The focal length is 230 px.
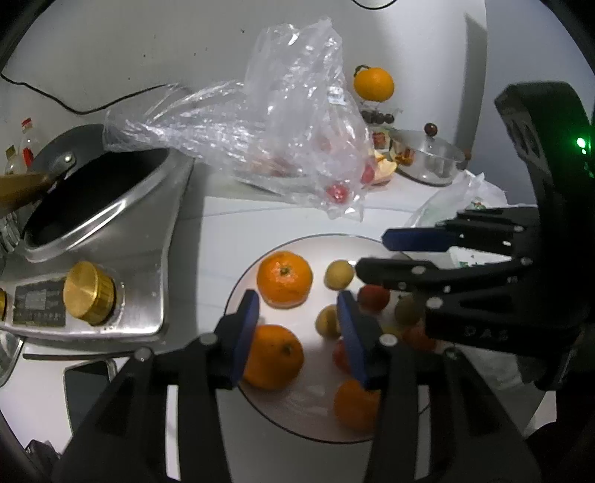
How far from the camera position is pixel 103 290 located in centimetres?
10.1

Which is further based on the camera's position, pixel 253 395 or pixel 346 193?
pixel 346 193

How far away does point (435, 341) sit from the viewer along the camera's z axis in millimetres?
135

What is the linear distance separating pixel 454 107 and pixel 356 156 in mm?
750

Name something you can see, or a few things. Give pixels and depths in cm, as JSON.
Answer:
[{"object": "orange", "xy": [273, 356], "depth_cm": 11.7}, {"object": "white plate", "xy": [297, 420], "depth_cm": 10.7}]

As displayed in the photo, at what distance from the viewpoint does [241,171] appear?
29.1 cm

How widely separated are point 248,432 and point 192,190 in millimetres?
356

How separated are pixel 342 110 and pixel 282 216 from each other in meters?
0.175

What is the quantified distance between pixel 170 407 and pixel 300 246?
184mm

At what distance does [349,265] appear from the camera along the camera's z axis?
19.6cm

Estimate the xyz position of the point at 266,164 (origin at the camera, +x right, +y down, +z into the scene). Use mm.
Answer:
(-40, -102, 292)

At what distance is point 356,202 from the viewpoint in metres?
0.308

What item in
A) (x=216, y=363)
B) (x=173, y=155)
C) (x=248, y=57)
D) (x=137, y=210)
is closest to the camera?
(x=216, y=363)

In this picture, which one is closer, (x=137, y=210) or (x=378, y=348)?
(x=378, y=348)

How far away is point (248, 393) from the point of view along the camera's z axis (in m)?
0.114

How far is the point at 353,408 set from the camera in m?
0.099

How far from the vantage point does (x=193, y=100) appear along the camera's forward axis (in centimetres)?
29.8

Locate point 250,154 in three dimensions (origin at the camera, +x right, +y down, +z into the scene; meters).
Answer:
(-0.061, -0.115, 0.286)
